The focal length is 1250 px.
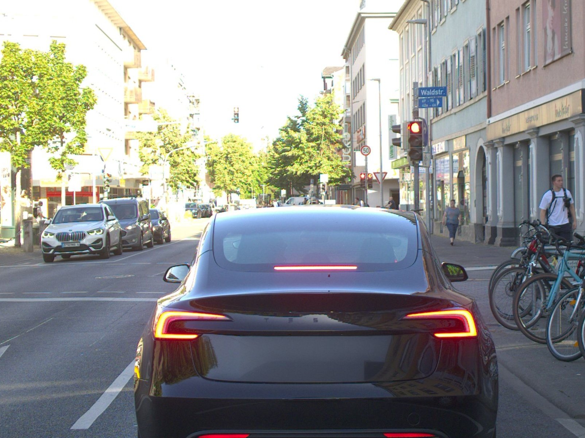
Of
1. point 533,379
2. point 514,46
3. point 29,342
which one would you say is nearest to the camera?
point 533,379

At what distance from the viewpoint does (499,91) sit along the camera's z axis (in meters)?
39.8

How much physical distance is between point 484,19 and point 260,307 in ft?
126

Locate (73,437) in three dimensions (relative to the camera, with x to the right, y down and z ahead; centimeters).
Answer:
(-140, 139, 804)

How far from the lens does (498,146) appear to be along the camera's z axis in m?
40.3

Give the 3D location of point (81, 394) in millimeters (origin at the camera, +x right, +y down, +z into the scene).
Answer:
(-1648, 1363, 9836)

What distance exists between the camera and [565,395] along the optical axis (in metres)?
9.59

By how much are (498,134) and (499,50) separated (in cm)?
285

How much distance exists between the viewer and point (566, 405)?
9140mm

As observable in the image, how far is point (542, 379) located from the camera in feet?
33.8

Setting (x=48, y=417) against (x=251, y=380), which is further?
(x=48, y=417)

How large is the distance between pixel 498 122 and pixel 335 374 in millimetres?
34623

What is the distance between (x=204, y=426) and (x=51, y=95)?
4063 cm

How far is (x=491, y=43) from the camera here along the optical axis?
1649 inches

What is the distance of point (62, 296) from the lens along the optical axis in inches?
779

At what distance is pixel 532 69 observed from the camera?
114ft

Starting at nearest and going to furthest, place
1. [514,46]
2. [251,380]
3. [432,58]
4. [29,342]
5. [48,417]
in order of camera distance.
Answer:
[251,380] → [48,417] → [29,342] → [514,46] → [432,58]

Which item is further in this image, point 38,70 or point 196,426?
point 38,70

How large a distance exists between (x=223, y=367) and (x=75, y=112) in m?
47.7

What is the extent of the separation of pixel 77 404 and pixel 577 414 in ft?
12.0

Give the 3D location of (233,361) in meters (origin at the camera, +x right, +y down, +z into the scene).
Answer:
(-0.27, 0.66, 5.79)

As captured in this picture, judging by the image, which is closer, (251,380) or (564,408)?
(251,380)

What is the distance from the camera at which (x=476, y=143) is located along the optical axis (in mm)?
44928
